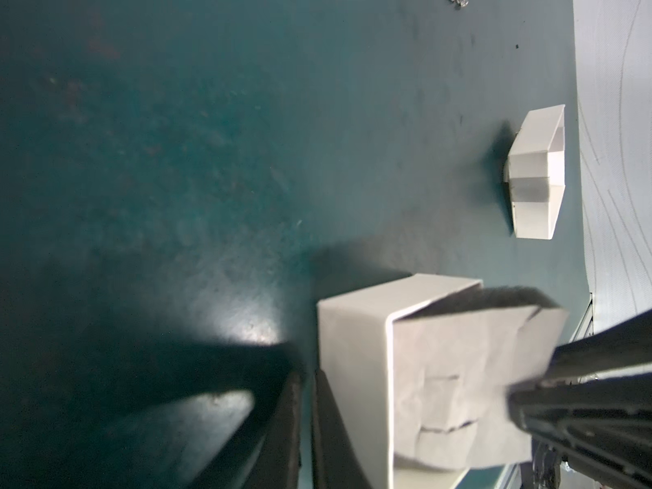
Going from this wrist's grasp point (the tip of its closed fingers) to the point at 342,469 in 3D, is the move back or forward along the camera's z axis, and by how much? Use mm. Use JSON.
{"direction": "back", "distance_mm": 35}

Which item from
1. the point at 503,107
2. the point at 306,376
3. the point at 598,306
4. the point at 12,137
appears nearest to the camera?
the point at 12,137

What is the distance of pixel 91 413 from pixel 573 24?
66.8 centimetres

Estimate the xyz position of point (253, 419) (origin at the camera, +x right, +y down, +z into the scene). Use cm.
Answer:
(-2.4, 5.3, 8.9)

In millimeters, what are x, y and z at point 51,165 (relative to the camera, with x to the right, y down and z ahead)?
(-61, -16, 55)

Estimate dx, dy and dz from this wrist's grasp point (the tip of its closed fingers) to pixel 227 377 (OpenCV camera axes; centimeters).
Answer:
(-2.3, -1.0, -1.3)

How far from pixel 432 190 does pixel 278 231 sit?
4.23 inches

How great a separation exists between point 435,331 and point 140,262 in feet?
0.306

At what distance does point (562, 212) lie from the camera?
37.8 cm

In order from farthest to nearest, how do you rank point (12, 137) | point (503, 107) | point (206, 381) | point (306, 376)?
point (503, 107) > point (306, 376) > point (206, 381) > point (12, 137)

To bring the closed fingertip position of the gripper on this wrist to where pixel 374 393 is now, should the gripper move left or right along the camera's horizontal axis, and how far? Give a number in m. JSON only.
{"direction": "right", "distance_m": 0.022}

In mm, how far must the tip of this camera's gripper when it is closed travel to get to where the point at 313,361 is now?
11

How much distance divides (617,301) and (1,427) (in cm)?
72.6

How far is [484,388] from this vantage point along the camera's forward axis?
0.112 meters

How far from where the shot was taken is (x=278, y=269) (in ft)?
0.311

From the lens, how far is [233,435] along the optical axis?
8.5 cm

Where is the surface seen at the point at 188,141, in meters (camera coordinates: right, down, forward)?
(-0.039, -0.028, 0.074)

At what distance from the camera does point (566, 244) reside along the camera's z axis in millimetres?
396

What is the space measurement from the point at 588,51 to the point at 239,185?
65.6 centimetres

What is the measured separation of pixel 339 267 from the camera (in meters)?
0.114

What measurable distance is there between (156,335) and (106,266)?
0.021 metres

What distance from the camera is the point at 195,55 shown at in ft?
0.246

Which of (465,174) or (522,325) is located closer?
(522,325)

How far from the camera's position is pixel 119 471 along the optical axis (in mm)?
65

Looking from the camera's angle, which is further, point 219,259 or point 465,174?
point 465,174

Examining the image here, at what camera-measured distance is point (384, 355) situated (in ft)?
0.273

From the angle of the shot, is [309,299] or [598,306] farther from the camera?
[598,306]
